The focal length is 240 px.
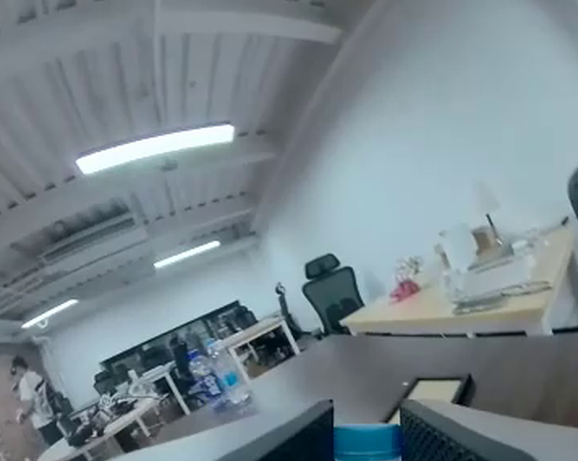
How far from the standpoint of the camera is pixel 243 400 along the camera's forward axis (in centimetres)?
71.2

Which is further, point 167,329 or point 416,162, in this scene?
point 167,329

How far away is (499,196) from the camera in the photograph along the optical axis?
3.712 ft

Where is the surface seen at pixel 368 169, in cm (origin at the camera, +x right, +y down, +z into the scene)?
(68.6, -57.5, 213.2)

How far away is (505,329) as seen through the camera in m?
0.384

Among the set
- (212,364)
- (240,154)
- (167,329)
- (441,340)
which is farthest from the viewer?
(167,329)

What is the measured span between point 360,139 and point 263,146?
1523mm

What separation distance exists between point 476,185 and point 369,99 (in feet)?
4.319

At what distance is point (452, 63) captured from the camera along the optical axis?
1.208 m

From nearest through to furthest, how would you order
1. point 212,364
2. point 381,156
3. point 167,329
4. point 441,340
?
point 441,340, point 212,364, point 381,156, point 167,329

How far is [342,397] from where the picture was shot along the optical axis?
430mm

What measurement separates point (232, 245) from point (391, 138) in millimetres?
3818

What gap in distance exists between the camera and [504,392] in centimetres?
18.7

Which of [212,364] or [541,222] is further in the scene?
[541,222]

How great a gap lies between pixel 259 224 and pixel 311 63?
3.219 m

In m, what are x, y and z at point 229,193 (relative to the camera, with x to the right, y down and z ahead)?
(-1.056, -0.658, 4.521)

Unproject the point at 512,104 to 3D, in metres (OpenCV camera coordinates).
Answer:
(1.155, -0.793, 0.950)

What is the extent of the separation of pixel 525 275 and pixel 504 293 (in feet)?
0.315

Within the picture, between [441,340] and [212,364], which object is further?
[212,364]

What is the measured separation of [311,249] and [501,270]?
298.1cm

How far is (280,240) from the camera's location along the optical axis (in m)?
4.398

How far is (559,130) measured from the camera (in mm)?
748

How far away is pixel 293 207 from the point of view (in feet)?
12.001
